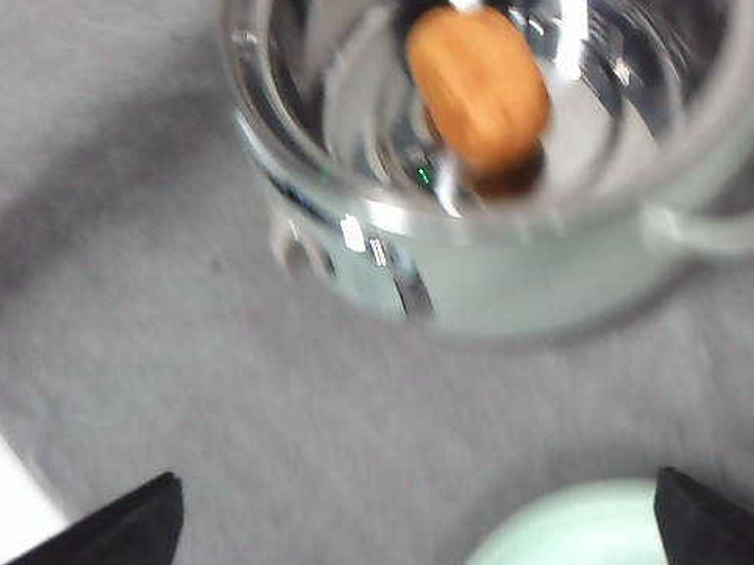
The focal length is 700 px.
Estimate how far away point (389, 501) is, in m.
0.365
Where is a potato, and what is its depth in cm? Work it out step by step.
Pixel: (481, 91)
Edges: (445, 7), (518, 164)
Size in the image = √((518 - 445)² + (164 - 7)²) = 173 px
Real size ≈ 8.7 cm
Distance from the camera = focal length · real size / size in the image = 700 · 8.7 / 173 = 35.2 cm
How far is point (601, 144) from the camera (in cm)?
38.0
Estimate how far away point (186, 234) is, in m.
0.436
